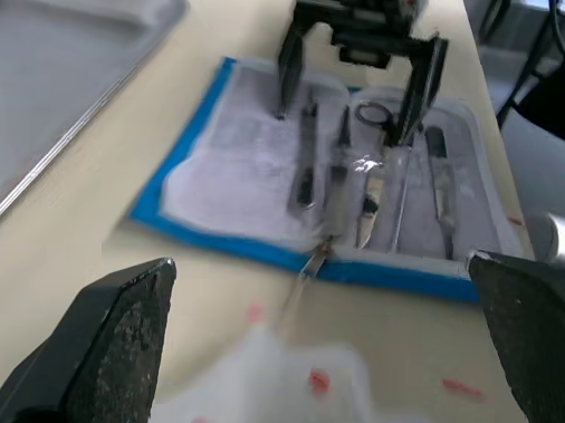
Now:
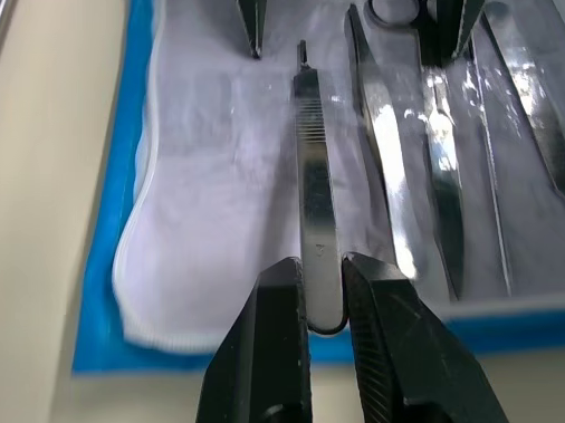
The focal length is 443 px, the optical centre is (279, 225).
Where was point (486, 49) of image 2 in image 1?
[422, 147]
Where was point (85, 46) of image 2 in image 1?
[182, 88]
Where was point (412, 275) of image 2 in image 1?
[337, 233]
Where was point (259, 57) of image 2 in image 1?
[283, 118]
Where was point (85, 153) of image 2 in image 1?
[164, 135]
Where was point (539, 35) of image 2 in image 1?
[456, 147]
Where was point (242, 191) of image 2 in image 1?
[250, 174]
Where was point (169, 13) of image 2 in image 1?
[237, 85]
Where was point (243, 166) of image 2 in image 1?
[255, 163]
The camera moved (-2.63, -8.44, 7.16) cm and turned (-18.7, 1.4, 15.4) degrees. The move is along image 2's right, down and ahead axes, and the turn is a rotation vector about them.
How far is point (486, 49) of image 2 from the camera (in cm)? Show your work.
In image 1: (422, 147)
Lens distortion: small
Corrected for the turn = (422, 147) rotated by (18.7, -1.4, -15.4) degrees = (379, -55)
Disparity in x = 379 - 486 = -107 px
Pixels from centre = 379 - 279 = 100 px
Depth = (focal length * move right - pixels from centre * move ahead) / disparity = (443 * (-2.63) - 100 * 7.16) / (-107) = (-1165.09 - 716) / (-107) = -1881.09 / (-107) = 17.6 cm
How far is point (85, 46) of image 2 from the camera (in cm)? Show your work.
In image 1: (182, 88)
Lens distortion: small
Corrected for the turn = (182, 88) rotated by (18.7, -1.4, -15.4) degrees = (93, -54)
Disparity in y = -54 - 46 = -100 px
Pixels from centre = -54 - 225 = -279 px
Depth = (focal length * move down - pixels from centre * move ahead) / disparity = (443 * (-8.44) - (-279) * 7.16) / (-100) = (-3738.92 - (-1997.64)) / (-100) = -1741.28 / (-100) = 17.4 cm
